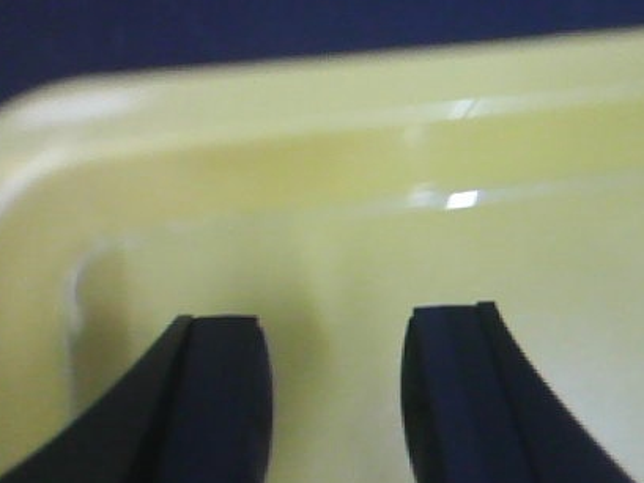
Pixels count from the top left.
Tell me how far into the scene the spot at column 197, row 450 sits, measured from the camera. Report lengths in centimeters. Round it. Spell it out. Eight centimetres
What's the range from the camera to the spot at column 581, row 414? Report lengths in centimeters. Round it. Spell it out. Nineteen centimetres
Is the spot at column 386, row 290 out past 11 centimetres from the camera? Yes
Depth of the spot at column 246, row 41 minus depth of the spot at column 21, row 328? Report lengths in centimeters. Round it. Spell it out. Four centimetres
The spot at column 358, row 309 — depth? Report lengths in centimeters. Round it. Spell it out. Eighteen centimetres
